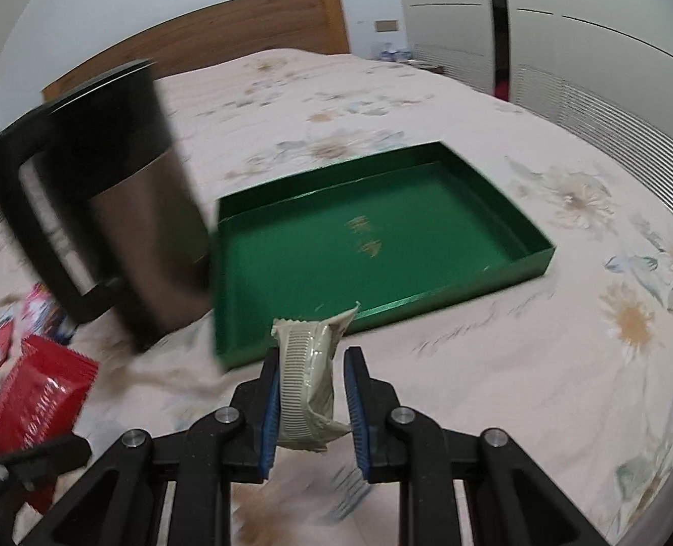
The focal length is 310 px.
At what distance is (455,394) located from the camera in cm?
18.2

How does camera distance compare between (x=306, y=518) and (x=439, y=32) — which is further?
(x=439, y=32)

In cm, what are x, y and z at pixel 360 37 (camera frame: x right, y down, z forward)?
(18.3, -148.8, 155.2)

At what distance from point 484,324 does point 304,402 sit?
0.175 m

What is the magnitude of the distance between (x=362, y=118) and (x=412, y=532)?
24.46 inches

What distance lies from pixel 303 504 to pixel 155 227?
0.219 meters

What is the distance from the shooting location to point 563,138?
0.430m

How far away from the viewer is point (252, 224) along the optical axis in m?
0.348

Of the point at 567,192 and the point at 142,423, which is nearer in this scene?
the point at 142,423

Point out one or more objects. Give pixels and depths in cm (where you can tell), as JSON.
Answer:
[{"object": "pale beige packet", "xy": [309, 381], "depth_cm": 9.2}, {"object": "bedspread", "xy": [499, 366], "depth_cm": 19.1}, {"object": "green tray", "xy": [531, 256]}]

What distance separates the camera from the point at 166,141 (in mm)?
197

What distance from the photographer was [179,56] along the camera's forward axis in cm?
121.7

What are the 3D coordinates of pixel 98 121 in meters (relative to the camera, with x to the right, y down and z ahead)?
(-0.148, -0.098, 0.137)

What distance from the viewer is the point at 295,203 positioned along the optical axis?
0.362 meters

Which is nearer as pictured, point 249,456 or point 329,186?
point 249,456

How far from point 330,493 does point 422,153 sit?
1.246 ft

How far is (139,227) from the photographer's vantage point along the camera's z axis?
199mm

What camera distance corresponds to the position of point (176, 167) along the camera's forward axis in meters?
0.216
